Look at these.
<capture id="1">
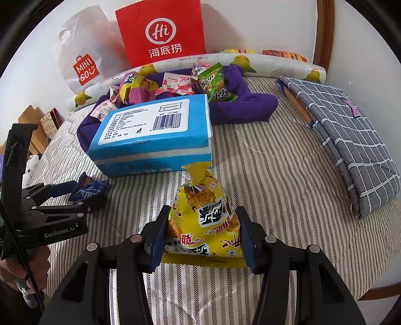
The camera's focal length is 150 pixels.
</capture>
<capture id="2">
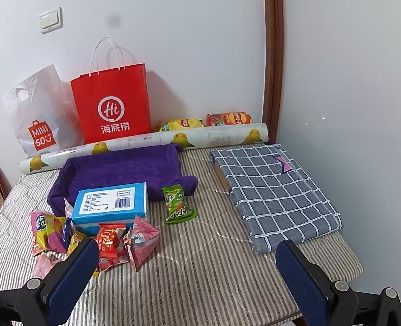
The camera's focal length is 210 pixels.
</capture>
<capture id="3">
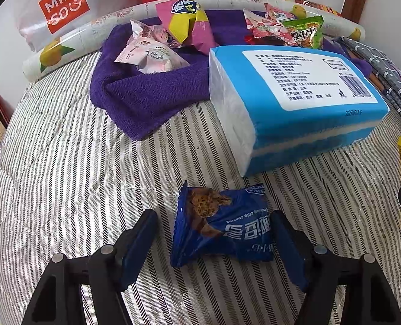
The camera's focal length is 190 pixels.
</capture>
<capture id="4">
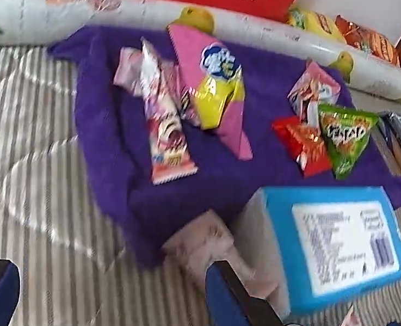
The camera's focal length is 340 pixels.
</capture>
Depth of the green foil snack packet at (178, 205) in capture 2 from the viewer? 39.1 cm
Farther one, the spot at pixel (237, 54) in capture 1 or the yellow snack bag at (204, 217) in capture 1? The spot at pixel (237, 54) in capture 1
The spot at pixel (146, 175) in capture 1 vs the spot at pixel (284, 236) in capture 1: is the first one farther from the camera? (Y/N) Y
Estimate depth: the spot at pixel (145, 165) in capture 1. 17.7 cm
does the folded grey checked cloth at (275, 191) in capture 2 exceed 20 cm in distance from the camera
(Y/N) Y
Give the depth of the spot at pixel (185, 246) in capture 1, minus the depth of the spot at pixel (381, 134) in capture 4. -39.0 cm
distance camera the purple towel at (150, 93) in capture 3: 13.9 cm
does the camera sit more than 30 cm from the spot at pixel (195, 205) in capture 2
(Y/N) Y
